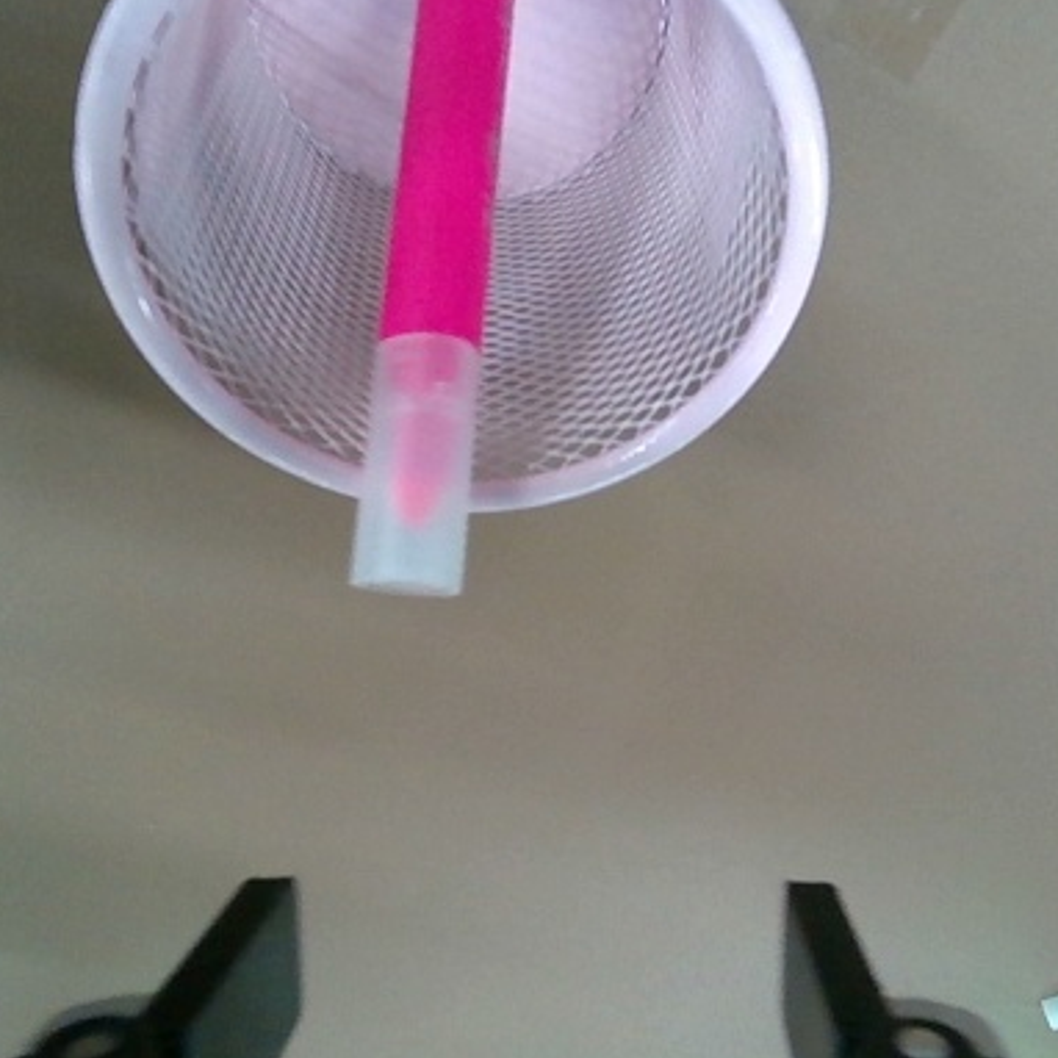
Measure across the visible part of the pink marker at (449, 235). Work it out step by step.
Physical span ~ 1.4 cm
Edges: (393, 230), (489, 240)
Span in the image = sqrt((489 - 393)**2 + (240 - 230)**2) = 97 px
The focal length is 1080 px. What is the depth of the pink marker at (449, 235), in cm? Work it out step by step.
Distance from the camera = focal length * physical span / span in the image = 1080 * 1.4 / 97 = 15.6 cm
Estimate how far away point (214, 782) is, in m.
0.36
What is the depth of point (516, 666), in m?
0.34
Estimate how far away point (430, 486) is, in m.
0.15
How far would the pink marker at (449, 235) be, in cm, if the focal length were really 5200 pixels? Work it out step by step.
Distance from the camera = focal length * physical span / span in the image = 5200 * 1.4 / 97 = 75.1 cm
